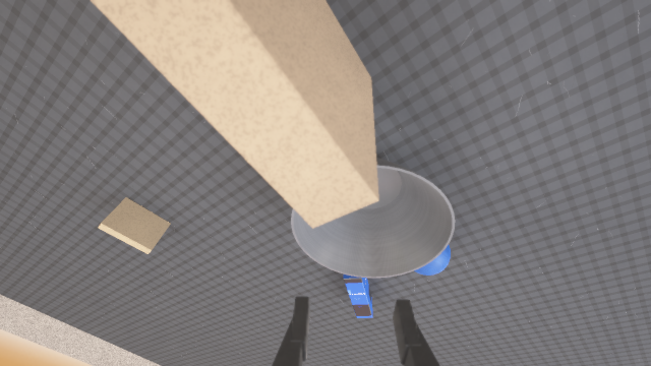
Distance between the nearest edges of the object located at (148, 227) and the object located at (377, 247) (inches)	6.5
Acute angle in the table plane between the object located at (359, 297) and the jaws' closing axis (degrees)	76
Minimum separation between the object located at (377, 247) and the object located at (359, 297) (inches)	2.3
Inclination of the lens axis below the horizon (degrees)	51
